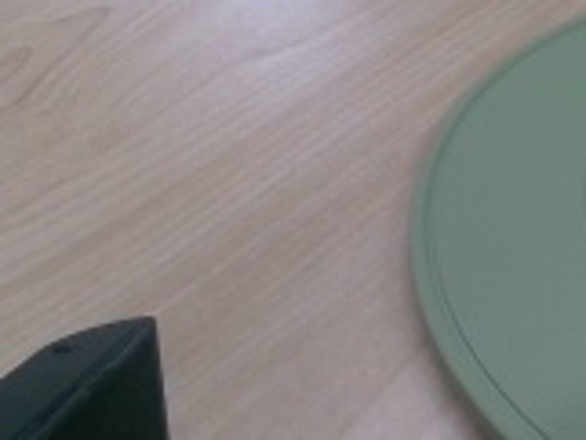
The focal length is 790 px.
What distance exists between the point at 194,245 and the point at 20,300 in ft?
0.131

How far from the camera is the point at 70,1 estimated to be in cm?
25.5

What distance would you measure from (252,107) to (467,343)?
3.60 inches

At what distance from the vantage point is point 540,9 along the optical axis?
8.71 inches

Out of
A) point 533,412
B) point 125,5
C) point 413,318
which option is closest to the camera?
point 533,412

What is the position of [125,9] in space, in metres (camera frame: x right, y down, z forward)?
(-0.047, -0.061, 0.248)

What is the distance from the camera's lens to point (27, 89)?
233 millimetres

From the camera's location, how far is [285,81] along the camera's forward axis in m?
0.219

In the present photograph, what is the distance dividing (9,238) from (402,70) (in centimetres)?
10.6

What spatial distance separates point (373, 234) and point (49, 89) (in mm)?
103

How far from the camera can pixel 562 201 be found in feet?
0.563

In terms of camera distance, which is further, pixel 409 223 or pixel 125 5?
pixel 125 5

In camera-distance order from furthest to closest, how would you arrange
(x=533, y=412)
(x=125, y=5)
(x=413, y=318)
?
1. (x=125, y=5)
2. (x=413, y=318)
3. (x=533, y=412)

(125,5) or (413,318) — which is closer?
(413,318)

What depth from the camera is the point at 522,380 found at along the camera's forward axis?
5.82 inches

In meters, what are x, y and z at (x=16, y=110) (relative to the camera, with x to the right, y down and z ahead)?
(-0.071, -0.028, 0.228)

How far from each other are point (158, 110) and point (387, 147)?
2.46 inches

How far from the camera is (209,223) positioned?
193mm

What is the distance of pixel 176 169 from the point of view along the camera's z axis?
206 millimetres

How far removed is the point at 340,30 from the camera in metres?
0.228

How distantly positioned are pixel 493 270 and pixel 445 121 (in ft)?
0.150

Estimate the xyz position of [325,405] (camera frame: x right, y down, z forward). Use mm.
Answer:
(7, 38, 158)
